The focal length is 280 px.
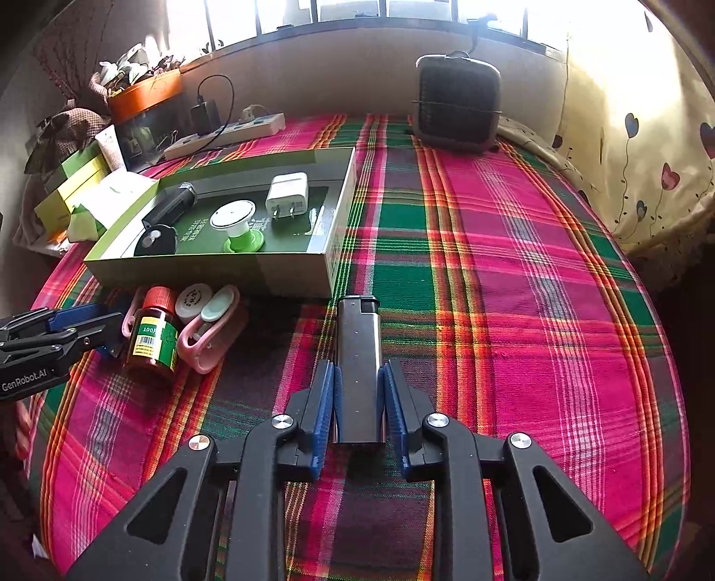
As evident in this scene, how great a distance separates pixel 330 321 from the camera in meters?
0.152

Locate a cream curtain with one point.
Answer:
(639, 147)

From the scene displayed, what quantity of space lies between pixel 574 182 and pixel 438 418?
0.451 metres

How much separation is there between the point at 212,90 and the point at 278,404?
74.8cm

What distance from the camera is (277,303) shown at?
0.533 ft

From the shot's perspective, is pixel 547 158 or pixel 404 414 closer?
pixel 404 414

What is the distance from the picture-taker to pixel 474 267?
17.3cm

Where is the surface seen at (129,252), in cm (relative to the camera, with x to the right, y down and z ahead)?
(-23.7, -4.9, 21.3)

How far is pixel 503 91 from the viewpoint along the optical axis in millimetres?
364

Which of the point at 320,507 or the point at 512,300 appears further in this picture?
the point at 512,300

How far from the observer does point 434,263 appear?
176 millimetres

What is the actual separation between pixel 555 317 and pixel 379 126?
0.397 metres

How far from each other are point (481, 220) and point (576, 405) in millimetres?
161

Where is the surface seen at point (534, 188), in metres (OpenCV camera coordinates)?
(0.208, -0.129, 0.251)

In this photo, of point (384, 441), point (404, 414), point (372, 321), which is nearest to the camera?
point (404, 414)

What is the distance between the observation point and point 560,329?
13.7 centimetres

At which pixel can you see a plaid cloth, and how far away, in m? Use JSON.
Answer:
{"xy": [515, 278], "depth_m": 0.165}

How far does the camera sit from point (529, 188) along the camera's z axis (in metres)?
0.251

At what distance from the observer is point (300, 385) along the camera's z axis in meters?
0.129
